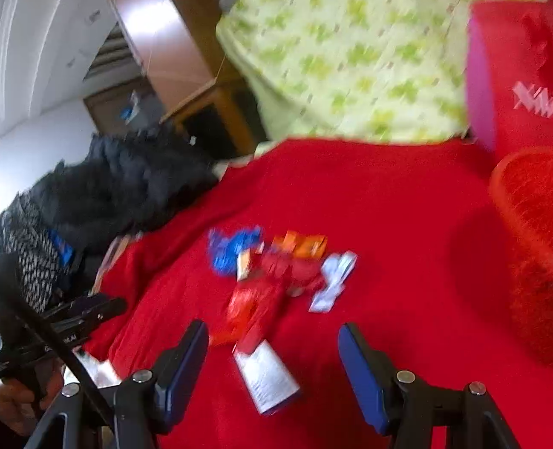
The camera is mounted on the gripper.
| depth of the point at column 189, row 208 (cm) | 80.9 |
| depth of the point at column 142, row 86 (cm) | 394.6 |
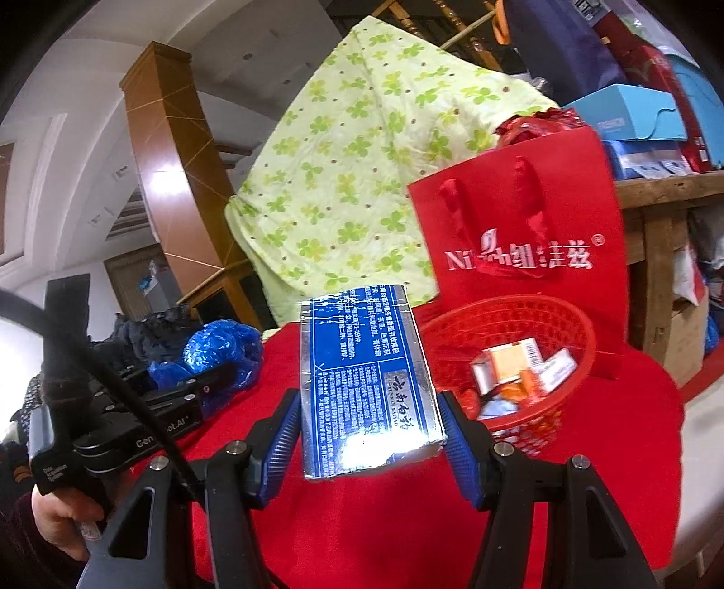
| depth of the point at column 246, row 263 (cm) | 128.9 |
| depth of the point at column 466, row 258 (cm) | 42.7 |
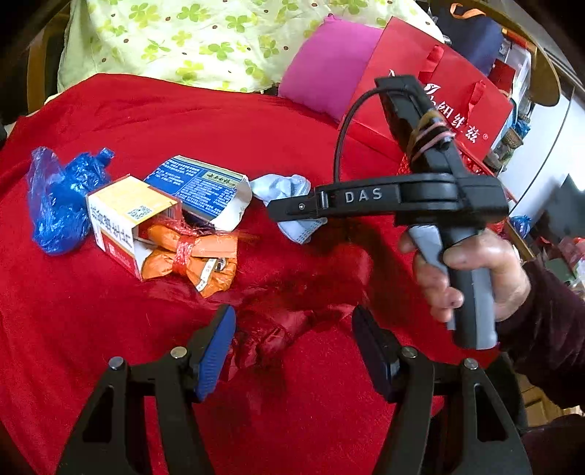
| depth of the point at column 276, row 370 (cm) | 12.9 |
| depth of the point at column 149, row 140 (cm) | 25.4 |
